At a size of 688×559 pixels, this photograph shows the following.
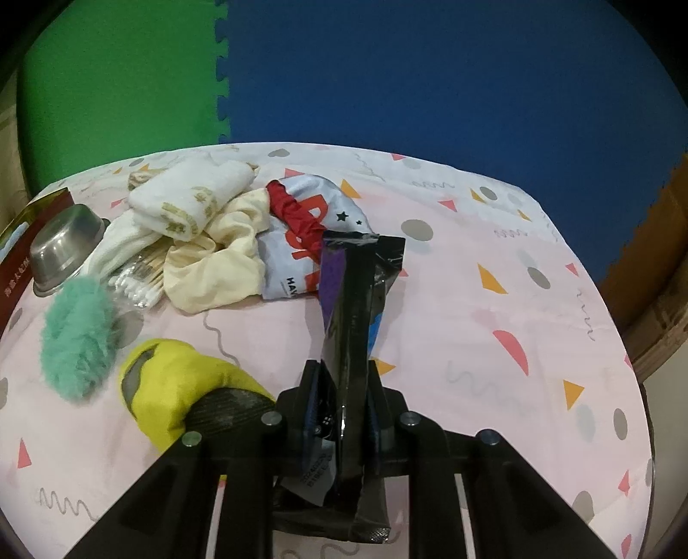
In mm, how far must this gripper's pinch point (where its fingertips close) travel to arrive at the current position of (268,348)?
44

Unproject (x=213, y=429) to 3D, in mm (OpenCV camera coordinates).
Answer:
(-51, 53, 88)

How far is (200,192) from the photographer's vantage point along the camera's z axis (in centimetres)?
13.9

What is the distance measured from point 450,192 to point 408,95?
0.547ft

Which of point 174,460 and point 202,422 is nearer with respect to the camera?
point 174,460

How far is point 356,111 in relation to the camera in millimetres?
328

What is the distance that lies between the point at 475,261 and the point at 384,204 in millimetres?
110

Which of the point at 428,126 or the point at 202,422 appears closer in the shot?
the point at 202,422

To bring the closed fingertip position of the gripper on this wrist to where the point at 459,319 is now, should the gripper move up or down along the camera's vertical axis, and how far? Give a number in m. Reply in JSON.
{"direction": "up", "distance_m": 0.021}

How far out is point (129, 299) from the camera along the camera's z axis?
140mm

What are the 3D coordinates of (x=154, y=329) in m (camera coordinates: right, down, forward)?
(-0.120, 0.021, 0.141)

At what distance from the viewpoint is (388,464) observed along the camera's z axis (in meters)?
0.063

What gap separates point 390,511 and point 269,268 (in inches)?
6.08

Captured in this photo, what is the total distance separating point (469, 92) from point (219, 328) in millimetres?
447

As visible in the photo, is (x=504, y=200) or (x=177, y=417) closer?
(x=177, y=417)

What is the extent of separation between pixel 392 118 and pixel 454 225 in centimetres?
21.7

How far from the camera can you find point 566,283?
0.222 metres

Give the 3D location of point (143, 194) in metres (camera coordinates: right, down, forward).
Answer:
(-0.129, -0.068, 0.130)

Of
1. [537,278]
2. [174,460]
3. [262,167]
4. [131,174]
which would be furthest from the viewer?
[262,167]

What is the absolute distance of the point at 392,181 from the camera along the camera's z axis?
0.996ft

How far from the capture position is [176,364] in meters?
0.094

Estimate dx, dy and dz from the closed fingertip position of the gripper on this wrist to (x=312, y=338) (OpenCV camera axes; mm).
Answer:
(-16, -13, 22)

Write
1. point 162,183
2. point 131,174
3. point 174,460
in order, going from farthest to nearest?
point 131,174, point 162,183, point 174,460

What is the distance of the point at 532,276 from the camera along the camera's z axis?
8.56 inches

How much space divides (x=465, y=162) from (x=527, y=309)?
0.989ft

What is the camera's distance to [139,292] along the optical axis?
0.140 metres

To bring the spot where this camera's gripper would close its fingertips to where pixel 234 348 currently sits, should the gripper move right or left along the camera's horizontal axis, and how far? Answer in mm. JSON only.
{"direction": "left", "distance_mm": 61}
